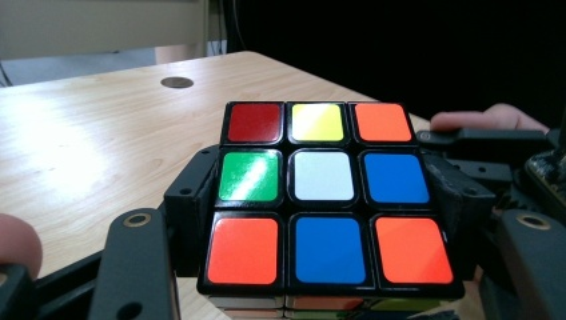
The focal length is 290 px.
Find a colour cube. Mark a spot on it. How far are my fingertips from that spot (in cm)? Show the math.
Where the fingertips would meet: pixel (309, 176), depth ≈ 11.2 cm
Colour cube: pixel (327, 250), depth ≈ 7.3 cm
Forward = object depth - fingertip depth = 7.3 - 11.2 = -3.9 cm
Right of the fingertips ≈ 0.1 cm
Down from the fingertips ≈ 1.6 cm
Total distance = sqrt(forward^2 + right^2 + down^2) = sqrt((-3.9)^2 + 0.1^2 + 1.6^2) = 4.2 cm
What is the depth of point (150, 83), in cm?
43.7
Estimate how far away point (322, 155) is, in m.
0.09
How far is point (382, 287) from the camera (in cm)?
6.8
